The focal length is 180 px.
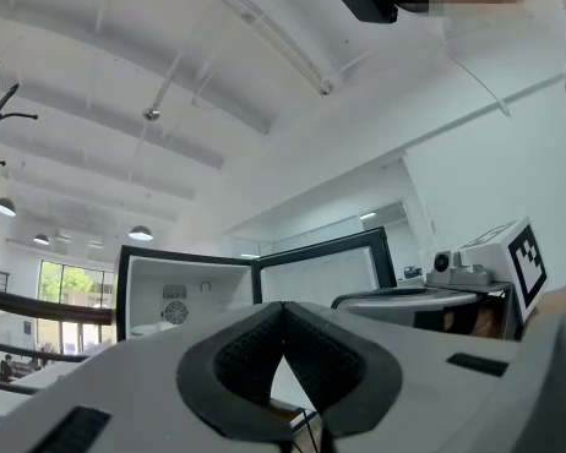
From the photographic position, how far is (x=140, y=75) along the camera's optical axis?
1.850 meters

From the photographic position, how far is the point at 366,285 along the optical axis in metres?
0.487

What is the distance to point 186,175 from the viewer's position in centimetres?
434.8

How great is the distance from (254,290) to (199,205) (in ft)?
15.440

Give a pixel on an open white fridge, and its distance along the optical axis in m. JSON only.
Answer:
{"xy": [179, 298], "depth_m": 0.657}

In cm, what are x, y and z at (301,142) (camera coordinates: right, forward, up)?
(32.9, 297.7, 144.2)

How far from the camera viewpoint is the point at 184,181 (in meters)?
4.558

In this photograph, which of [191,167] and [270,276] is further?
[191,167]

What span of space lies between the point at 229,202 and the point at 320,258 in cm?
378.9

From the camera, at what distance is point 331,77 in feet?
7.420

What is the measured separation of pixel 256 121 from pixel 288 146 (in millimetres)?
813

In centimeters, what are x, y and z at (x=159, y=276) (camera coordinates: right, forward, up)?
(-46.8, 62.1, -19.5)

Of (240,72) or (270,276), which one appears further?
(240,72)

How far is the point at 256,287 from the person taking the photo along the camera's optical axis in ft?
2.428

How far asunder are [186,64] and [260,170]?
7.385ft

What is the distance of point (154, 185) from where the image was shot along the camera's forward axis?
4.187 meters

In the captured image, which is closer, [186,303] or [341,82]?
[186,303]

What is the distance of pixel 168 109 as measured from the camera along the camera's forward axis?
258.6 cm
